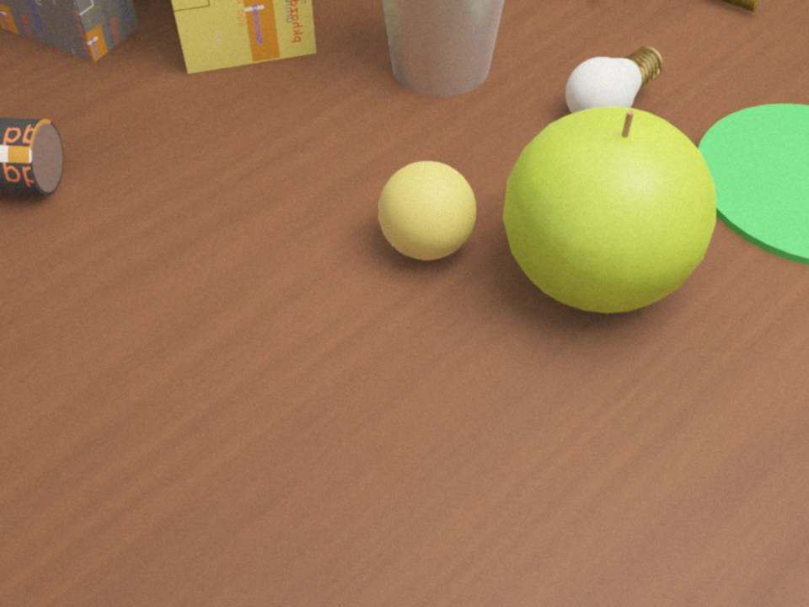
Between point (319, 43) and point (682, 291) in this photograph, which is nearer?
point (682, 291)

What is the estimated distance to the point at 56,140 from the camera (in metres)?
0.397

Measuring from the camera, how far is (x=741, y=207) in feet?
1.268

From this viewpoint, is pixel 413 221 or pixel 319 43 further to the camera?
pixel 319 43

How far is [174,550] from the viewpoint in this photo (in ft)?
0.953

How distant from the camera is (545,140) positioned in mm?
324

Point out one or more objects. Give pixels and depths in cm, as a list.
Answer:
- bulb [612,80]: 40.4 cm

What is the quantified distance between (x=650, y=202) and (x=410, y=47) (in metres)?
0.170

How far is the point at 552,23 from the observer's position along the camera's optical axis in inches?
19.08

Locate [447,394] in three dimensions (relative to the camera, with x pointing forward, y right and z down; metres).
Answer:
(0.329, 0.016, 0.034)

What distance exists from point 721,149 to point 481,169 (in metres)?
0.111

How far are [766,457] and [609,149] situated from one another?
0.396ft

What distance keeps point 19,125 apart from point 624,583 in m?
0.300

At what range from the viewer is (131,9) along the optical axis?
18.53 inches

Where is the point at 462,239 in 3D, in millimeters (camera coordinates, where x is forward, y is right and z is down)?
(355, 23, -25)

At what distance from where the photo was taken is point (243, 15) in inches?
17.27

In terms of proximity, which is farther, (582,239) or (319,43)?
(319,43)

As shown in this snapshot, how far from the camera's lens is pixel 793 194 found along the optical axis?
39.2 cm
